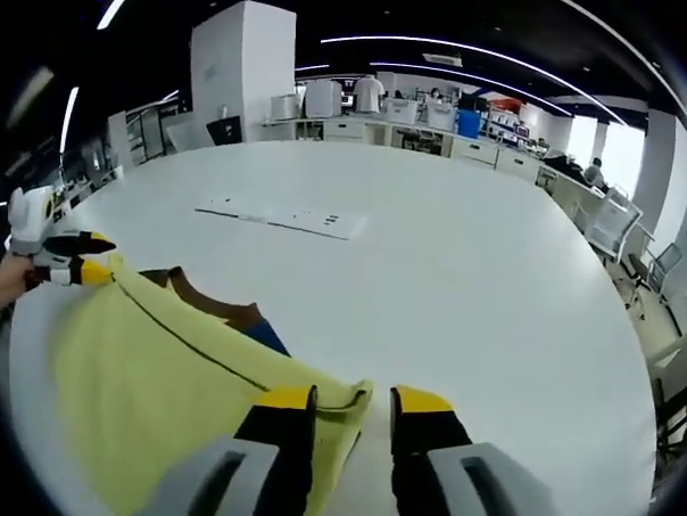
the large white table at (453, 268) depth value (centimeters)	22.9
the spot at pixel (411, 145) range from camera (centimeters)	383.4
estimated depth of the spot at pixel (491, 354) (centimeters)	14.5
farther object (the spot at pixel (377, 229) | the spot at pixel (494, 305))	spot at pixel (377, 229)
